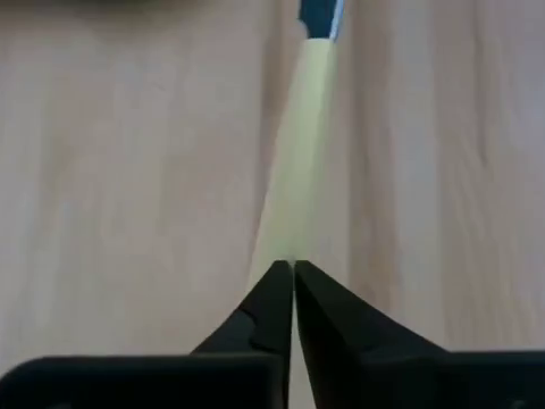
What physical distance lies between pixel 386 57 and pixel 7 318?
0.757 feet

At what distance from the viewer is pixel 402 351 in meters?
0.058

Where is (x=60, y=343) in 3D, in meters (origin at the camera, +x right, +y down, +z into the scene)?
(-0.097, 0.064, 0.162)

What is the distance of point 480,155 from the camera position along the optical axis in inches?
7.65

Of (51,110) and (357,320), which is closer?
(357,320)

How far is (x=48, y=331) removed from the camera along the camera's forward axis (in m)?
0.162

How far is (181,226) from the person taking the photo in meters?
0.176

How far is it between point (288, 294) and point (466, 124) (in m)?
0.164

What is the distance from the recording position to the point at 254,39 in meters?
0.200

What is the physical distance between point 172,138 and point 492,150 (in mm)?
165

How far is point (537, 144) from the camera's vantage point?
0.198 meters

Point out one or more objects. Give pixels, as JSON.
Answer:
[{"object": "handle", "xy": [299, 159]}]

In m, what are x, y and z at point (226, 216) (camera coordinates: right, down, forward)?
(-0.023, 0.006, 0.179)

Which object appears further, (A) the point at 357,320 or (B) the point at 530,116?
(B) the point at 530,116

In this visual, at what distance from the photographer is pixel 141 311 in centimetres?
16.7

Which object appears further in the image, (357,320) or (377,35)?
(377,35)

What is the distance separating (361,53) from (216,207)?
0.376 ft

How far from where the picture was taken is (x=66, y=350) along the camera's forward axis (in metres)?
0.161
